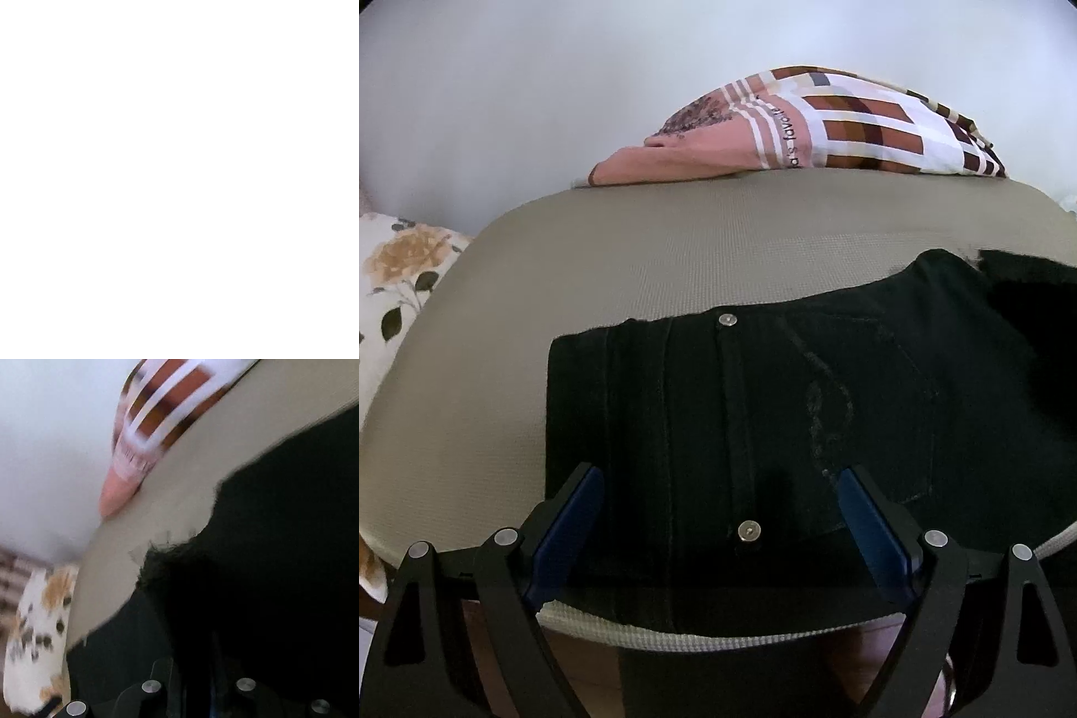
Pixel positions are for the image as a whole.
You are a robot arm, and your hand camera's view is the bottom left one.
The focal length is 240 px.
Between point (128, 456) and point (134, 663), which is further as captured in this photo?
point (128, 456)

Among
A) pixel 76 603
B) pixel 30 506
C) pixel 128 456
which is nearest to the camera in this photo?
pixel 128 456

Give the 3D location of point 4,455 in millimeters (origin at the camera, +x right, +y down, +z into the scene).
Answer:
(-605, -312, 653)

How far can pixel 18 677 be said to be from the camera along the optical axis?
2.134 feet

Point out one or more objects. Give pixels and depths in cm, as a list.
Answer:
- pants (354, 552): 10.7 cm

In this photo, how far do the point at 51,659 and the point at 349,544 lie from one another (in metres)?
0.857

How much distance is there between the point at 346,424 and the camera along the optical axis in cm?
13.7

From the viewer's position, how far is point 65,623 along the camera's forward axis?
2.367 feet

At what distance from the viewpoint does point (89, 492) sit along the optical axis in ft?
2.690

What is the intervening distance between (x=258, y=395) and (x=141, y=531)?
11.11 inches

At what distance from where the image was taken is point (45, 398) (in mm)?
520

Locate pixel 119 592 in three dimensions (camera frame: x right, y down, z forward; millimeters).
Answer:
(-101, 88, 393)

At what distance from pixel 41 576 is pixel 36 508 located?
0.285 meters

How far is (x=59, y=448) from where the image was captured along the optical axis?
0.662 meters

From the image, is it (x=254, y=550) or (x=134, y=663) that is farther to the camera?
(x=134, y=663)

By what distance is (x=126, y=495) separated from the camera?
54.0 centimetres

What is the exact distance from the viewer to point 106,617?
16.06 inches

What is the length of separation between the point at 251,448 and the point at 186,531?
0.387ft
